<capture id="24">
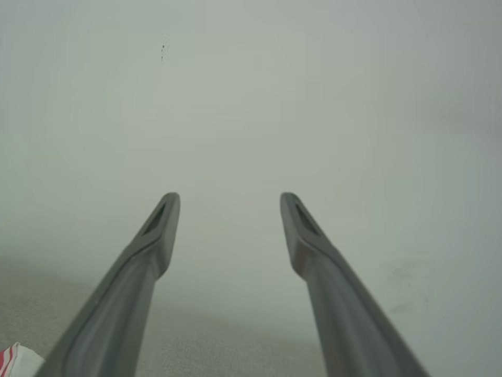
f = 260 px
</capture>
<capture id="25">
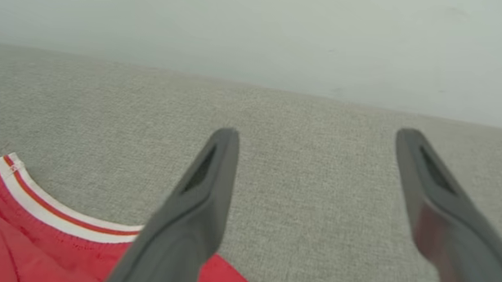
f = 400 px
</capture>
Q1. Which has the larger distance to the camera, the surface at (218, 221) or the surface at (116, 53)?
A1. The surface at (116, 53)

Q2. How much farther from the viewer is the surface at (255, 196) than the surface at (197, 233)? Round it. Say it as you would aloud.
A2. Nine inches

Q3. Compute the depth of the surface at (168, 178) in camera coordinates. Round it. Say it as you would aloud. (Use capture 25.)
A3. Thirteen inches

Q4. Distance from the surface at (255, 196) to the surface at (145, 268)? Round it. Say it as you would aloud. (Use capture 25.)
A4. Nine inches

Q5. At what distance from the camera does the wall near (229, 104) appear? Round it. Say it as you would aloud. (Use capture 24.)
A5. Twenty-three inches

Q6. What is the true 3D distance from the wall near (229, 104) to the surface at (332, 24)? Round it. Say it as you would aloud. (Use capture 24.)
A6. Eleven inches

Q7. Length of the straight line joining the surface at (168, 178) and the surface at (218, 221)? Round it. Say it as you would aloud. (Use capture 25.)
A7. Nine inches

